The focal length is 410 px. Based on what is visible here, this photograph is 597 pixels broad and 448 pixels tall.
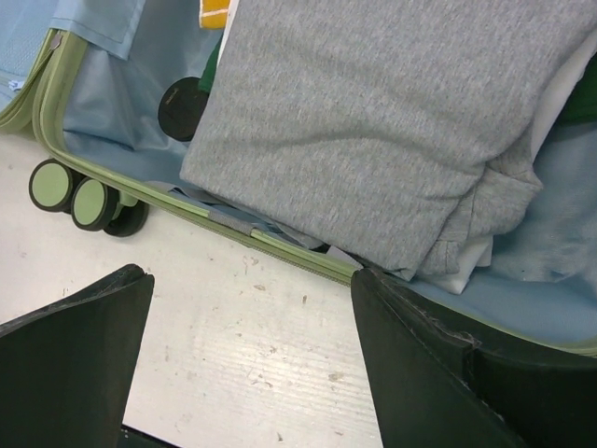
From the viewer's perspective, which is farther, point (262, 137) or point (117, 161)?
point (117, 161)

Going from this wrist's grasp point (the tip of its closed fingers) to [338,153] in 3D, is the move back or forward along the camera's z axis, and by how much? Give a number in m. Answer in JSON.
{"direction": "forward", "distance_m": 0.116}

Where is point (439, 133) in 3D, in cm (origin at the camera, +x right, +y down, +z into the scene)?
(8.1, -5.2, 24.2)

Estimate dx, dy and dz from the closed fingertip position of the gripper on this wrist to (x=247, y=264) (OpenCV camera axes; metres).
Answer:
(-0.029, 0.019, 0.219)

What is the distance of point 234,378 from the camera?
1.163 ft

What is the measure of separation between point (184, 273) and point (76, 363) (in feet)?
1.008

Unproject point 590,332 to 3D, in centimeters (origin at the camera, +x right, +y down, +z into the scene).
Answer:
(14.5, 5.4, 21.5)

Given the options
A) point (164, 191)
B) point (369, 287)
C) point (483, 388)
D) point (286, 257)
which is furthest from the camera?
point (164, 191)

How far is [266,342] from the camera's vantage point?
1.153 ft

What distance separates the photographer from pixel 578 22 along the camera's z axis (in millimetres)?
225

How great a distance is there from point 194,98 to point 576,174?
12.25 inches

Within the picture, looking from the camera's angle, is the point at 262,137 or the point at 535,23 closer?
the point at 535,23

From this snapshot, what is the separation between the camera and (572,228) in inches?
11.24

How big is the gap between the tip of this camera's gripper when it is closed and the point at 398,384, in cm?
6.5

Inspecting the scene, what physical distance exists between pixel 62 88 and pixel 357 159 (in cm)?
25.2

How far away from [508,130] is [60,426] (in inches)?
9.43

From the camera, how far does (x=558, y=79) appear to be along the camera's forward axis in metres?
0.239

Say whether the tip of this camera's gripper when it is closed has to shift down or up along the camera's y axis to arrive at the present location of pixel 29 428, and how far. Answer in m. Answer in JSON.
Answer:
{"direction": "down", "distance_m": 0.018}

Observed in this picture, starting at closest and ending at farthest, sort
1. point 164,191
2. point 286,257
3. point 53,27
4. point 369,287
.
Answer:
point 369,287, point 286,257, point 164,191, point 53,27

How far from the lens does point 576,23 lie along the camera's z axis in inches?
8.87

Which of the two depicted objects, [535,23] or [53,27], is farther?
[53,27]

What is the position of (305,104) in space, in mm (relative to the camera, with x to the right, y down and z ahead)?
(4, -78, 263)

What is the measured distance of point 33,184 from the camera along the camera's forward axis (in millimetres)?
395

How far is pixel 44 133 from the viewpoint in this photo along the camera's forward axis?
0.998 ft

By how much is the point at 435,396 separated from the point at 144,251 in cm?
36.8

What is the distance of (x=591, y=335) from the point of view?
213 millimetres

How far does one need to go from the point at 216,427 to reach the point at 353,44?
0.326 m
